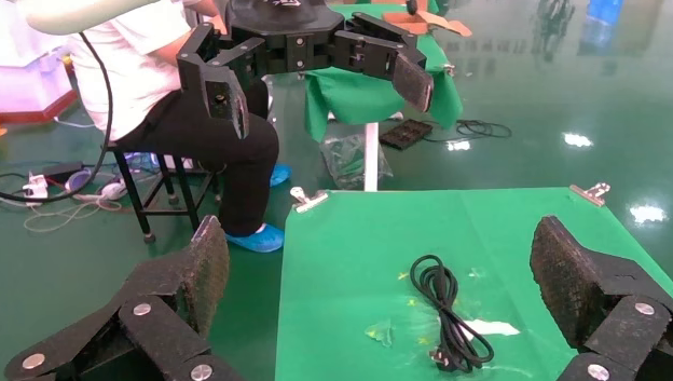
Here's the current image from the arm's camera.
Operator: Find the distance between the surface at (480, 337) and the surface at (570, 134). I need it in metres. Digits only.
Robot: 2.27
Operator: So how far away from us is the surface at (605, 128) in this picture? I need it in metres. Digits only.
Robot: 2.59
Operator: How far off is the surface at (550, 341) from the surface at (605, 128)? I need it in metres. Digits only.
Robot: 2.37
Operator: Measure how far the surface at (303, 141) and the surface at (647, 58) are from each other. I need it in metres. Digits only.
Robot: 2.75
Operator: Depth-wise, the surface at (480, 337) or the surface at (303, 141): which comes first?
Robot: surface at (480, 337)
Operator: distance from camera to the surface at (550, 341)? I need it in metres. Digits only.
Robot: 0.64
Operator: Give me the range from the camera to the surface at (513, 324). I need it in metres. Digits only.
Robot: 0.67
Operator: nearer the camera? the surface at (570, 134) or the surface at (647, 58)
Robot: surface at (570, 134)
